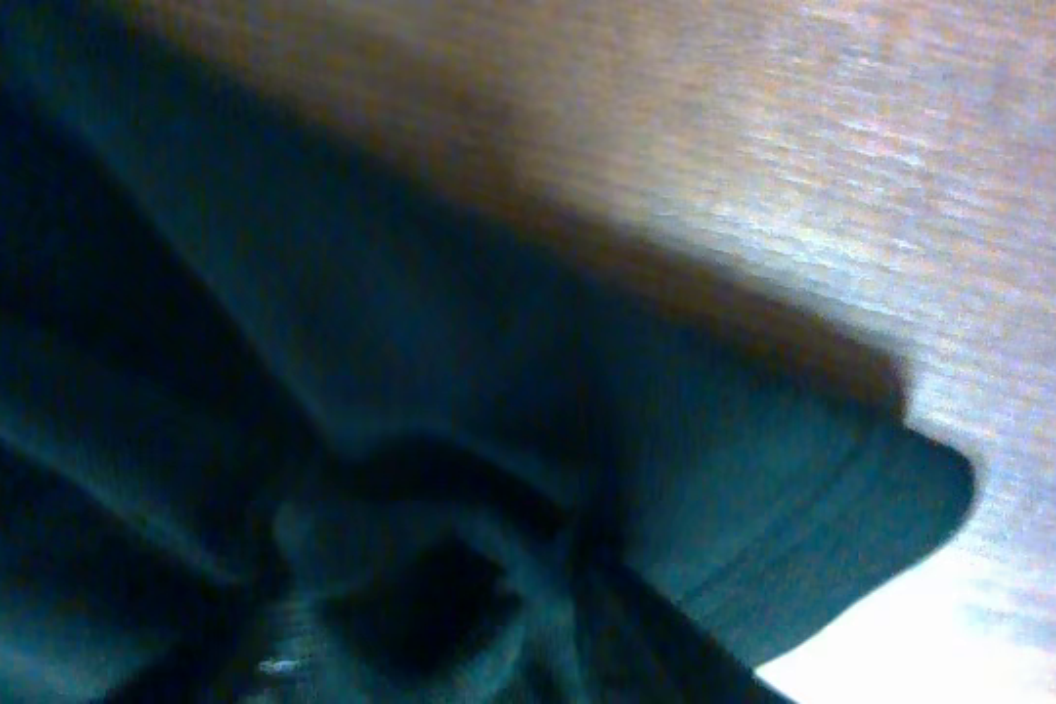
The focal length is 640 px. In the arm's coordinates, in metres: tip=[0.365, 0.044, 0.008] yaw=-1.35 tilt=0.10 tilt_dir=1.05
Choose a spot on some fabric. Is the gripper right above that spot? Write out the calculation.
Fabric: at (263, 439)
Going straight down, the gripper lands at: (447, 563)
Gap right in the image ≈ -0.027 m
Gap up in the image ≈ 0.019 m
Image right, in the arm's axes = (cos(yaw), sin(yaw)) = (cos(-1.35), sin(-1.35)) = (0.219, -0.976)
Image up, in the arm's axes = (-sin(yaw), cos(yaw)) = (0.976, 0.219)
Move = gap right * image right + gap up * image up = -0.027 * (0.219, -0.976) + 0.019 * (0.976, 0.219) = (0.013, 0.031) m
Goal = tip + move = (0.365, 0.044) + (0.013, 0.031) = (0.378, 0.075) m
Length of the move = sqrt(0.013^2 + 0.031^2) = 0.034 m
Lined up (within 0.02 m)? 0.034 >= 0.02, so no
